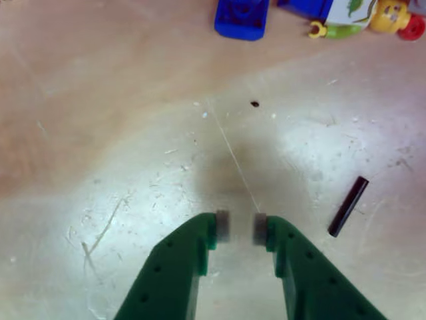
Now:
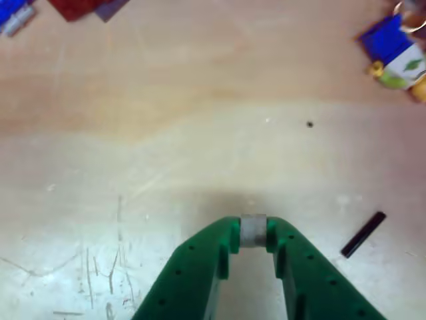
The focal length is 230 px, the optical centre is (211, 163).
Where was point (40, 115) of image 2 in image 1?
out of view
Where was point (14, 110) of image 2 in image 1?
out of view
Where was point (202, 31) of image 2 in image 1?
out of view
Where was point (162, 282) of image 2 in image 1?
on the gripper
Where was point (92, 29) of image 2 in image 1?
out of view
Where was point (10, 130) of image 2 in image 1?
out of view
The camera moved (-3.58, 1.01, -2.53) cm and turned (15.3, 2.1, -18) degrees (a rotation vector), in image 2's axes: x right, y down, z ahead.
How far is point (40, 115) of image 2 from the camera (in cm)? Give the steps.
In image 1: out of view, so can't triangulate
Estimated depth ~ 16.2 cm
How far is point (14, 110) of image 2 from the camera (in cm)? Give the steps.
In image 1: out of view, so can't triangulate
Estimated depth ~ 16.2 cm
